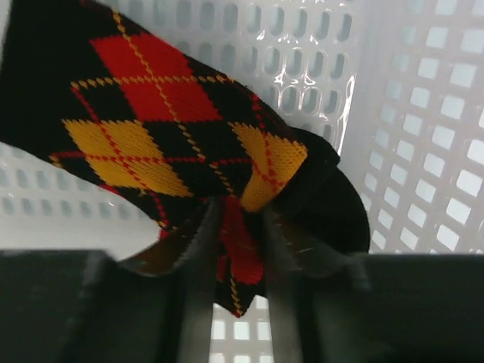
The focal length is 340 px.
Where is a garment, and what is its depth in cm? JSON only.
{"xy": [94, 96], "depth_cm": 15.0}
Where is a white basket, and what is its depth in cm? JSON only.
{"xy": [378, 50], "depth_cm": 14.9}
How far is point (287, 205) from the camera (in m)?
0.149
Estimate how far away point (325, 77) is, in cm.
16.1
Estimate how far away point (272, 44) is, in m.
0.154
